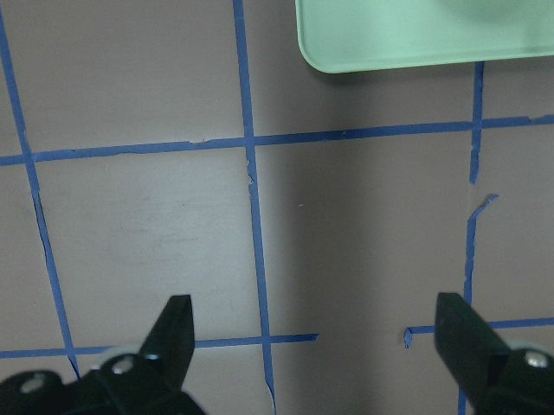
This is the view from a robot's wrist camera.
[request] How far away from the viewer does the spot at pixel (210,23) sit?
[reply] 40.3 centimeters
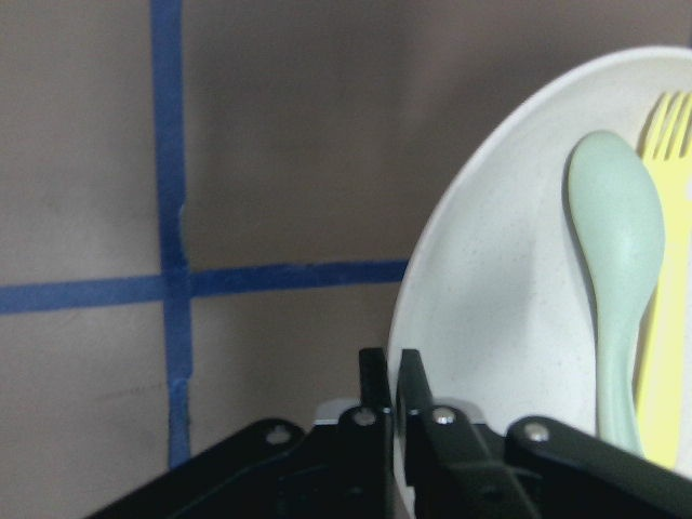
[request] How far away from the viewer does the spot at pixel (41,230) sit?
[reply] 18.1 centimeters
